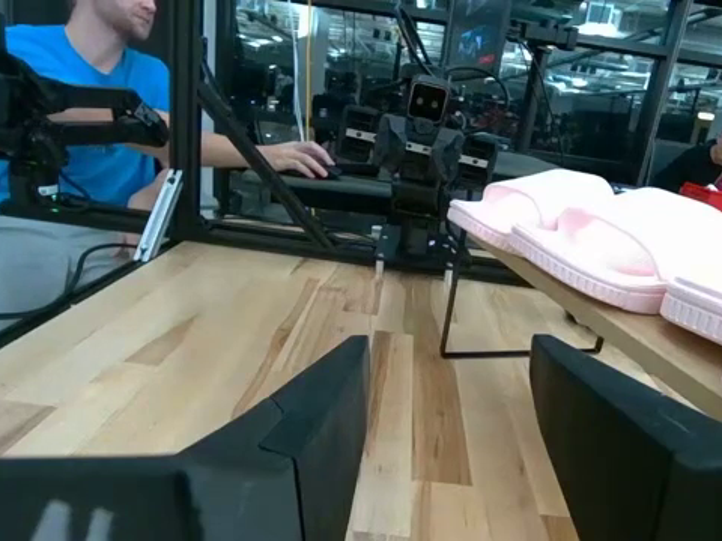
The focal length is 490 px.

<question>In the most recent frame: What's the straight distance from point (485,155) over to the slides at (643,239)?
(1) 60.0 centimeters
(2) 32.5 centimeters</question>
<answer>2</answer>
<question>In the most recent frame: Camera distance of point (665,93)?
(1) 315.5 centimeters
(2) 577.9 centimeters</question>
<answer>1</answer>
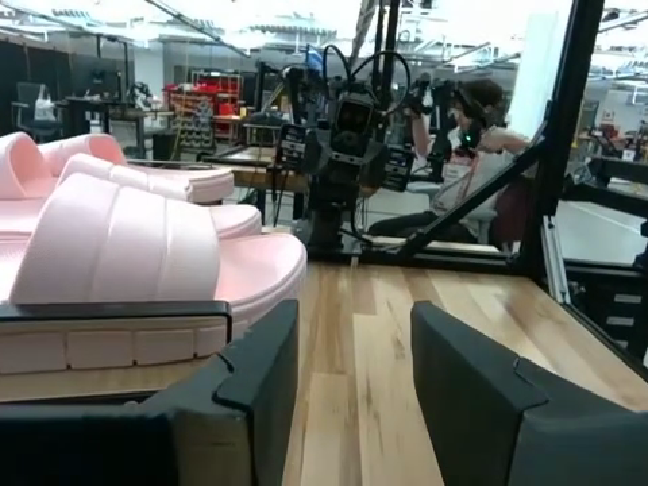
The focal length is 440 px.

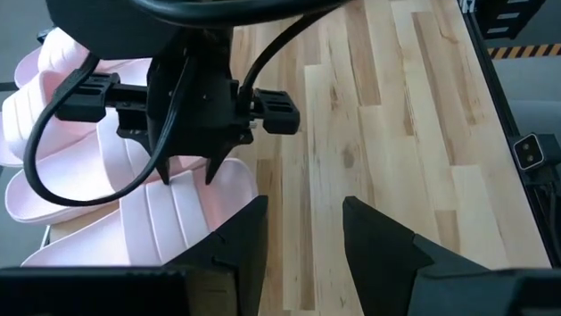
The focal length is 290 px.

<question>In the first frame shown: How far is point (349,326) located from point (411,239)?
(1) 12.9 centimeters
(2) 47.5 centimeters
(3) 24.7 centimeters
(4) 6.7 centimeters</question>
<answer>3</answer>
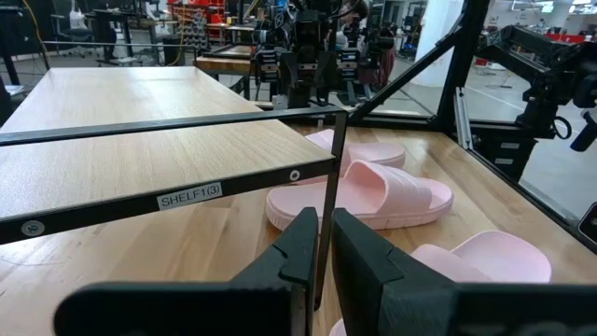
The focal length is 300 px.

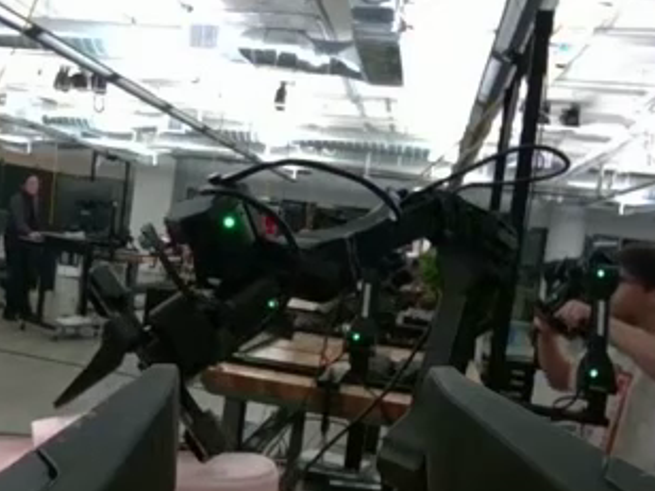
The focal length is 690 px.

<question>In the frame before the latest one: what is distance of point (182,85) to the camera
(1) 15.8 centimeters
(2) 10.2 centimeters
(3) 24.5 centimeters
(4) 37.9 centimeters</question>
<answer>4</answer>
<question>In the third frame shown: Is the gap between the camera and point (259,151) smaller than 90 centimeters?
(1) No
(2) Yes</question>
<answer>2</answer>
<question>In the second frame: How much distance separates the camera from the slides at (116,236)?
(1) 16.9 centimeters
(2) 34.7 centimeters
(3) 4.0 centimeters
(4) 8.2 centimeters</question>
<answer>1</answer>
